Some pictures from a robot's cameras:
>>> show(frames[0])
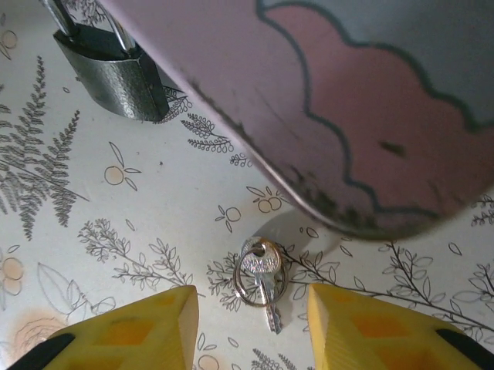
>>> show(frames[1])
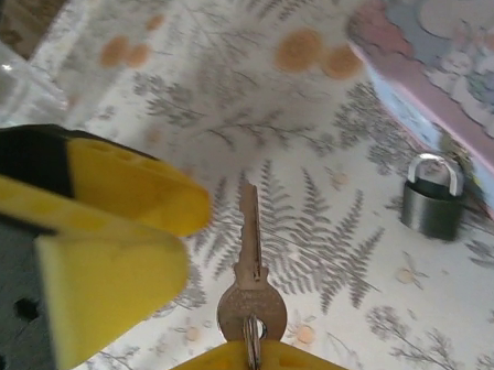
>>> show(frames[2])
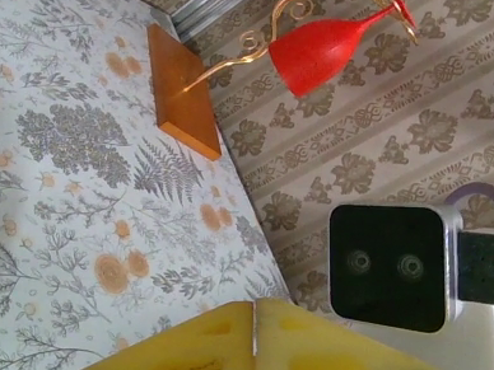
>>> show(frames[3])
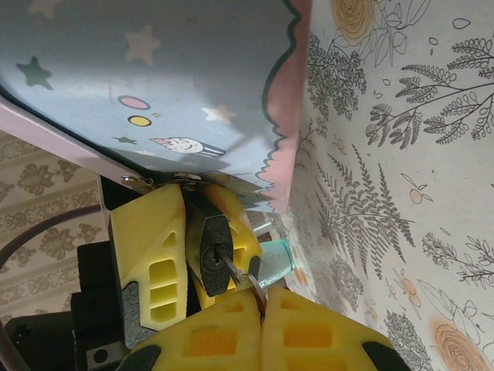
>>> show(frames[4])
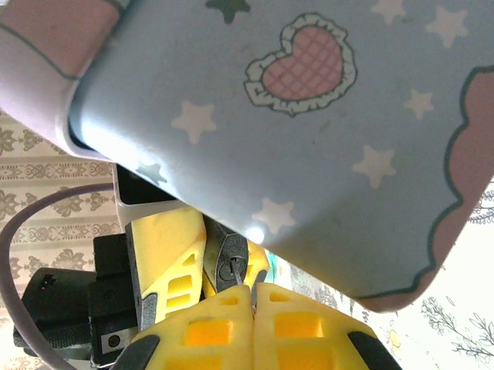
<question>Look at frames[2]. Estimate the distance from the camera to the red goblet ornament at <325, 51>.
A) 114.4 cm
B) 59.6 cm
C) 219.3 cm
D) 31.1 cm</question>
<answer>B) 59.6 cm</answer>
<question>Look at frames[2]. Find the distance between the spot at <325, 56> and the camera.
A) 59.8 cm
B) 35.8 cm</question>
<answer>A) 59.8 cm</answer>
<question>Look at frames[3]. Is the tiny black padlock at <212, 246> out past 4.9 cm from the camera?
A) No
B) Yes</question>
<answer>B) Yes</answer>
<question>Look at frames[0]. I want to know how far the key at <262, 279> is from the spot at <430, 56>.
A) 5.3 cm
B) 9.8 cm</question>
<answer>B) 9.8 cm</answer>
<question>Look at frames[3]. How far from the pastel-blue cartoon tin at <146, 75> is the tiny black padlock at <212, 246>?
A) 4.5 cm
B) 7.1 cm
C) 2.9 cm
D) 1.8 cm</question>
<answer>B) 7.1 cm</answer>
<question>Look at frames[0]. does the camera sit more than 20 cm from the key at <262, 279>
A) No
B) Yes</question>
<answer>A) No</answer>
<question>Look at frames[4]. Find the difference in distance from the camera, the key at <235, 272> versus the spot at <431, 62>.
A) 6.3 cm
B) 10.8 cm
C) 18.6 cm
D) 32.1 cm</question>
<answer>A) 6.3 cm</answer>
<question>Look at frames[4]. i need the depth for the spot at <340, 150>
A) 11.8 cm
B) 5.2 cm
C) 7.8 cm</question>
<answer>B) 5.2 cm</answer>
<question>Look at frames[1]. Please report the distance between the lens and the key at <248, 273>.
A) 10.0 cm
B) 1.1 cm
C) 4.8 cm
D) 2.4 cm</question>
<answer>A) 10.0 cm</answer>
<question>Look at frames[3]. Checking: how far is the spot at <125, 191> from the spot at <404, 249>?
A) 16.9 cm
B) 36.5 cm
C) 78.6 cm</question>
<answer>A) 16.9 cm</answer>
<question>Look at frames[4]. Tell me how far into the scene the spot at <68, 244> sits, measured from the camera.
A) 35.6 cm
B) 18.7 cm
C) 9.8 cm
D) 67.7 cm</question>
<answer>D) 67.7 cm</answer>
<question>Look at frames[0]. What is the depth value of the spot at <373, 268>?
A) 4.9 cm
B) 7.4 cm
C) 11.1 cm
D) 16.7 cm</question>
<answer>C) 11.1 cm</answer>
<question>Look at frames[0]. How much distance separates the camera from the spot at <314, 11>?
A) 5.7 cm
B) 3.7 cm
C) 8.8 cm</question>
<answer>B) 3.7 cm</answer>
